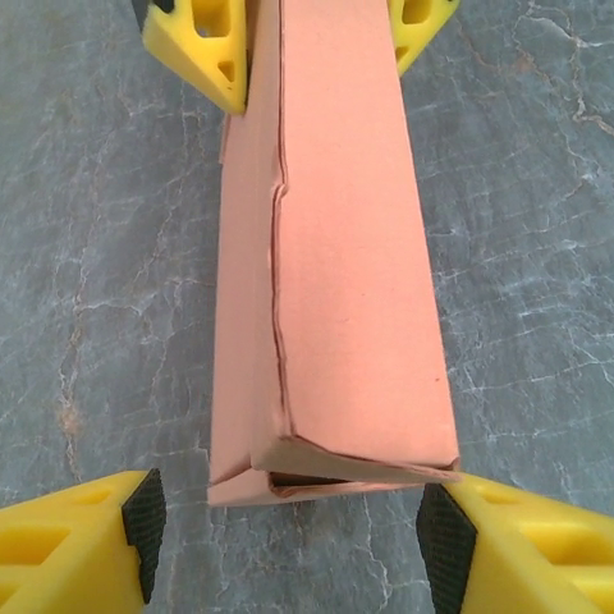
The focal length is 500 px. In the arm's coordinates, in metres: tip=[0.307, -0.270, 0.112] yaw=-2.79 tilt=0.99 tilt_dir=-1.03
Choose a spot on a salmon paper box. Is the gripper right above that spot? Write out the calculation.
Salmon paper box: pixel (343, 282)
Where the gripper would land: (376, 537)
Error right in the picture ≈ 0.015 m (measured in the arm's xy plane; from this camera angle, the point appears left of the landing spot)
Error up in the picture ≈ 0.033 m
Picture right, in the arm's axes = (cos(yaw), sin(yaw)) = (cos(-2.79), sin(-2.79)) = (-0.939, -0.344)
Picture up, in the arm's axes = (-sin(yaw), cos(yaw)) = (0.344, -0.939)
Move = error right × picture right + error up × picture up = 0.015 × (-0.939, -0.344) + 0.033 × (0.344, -0.939) = (-0.003, -0.036) m
New position = tip + move = (0.307, -0.270) + (-0.003, -0.036) = (0.304, -0.306) m
Distance to move = √((-0.003)² + (-0.036)²) = 0.036 m
Lined up (within 0.02 m)? 0.036 ≥ 0.02, so no
